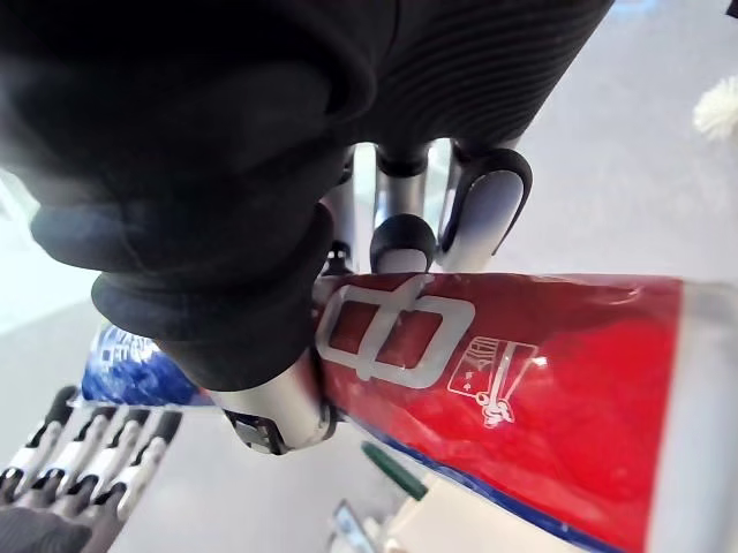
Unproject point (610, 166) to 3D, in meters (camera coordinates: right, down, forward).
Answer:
(0.282, -0.141, 0.396)

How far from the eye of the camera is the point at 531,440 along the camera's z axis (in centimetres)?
6.2

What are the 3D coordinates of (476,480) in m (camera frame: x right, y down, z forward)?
(0.022, 0.036, 0.066)

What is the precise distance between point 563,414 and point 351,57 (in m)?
0.065

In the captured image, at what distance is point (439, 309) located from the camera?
0.076 m

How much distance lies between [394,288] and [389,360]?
0.019m

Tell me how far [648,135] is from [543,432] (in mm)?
441

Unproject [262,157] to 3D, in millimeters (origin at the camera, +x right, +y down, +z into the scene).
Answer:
(-14, -19, 48)

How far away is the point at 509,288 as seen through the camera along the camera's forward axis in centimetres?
7.5

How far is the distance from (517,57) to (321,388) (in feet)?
0.261

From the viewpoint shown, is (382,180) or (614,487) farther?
(382,180)

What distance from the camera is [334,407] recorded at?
0.088 m

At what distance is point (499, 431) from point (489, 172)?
6.0cm

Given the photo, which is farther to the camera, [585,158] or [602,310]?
[585,158]

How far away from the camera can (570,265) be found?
0.472m

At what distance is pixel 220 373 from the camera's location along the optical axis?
70 millimetres

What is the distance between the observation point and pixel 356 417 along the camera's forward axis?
3.23 inches

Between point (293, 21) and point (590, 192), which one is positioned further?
point (590, 192)

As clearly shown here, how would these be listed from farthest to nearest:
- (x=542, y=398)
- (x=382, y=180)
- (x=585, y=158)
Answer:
1. (x=585, y=158)
2. (x=382, y=180)
3. (x=542, y=398)

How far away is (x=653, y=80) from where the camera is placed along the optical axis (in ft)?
1.116

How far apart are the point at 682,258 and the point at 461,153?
1.442ft

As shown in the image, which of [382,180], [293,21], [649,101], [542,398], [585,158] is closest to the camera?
[293,21]

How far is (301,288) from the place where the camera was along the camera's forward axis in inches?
2.63
